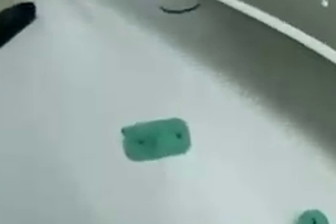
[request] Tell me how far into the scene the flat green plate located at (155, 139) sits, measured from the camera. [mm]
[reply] 173 millimetres
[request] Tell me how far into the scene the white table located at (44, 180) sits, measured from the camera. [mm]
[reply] 172 millimetres
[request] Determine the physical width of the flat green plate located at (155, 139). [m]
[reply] 0.025 metres
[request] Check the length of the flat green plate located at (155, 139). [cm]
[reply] 4.6 centimetres
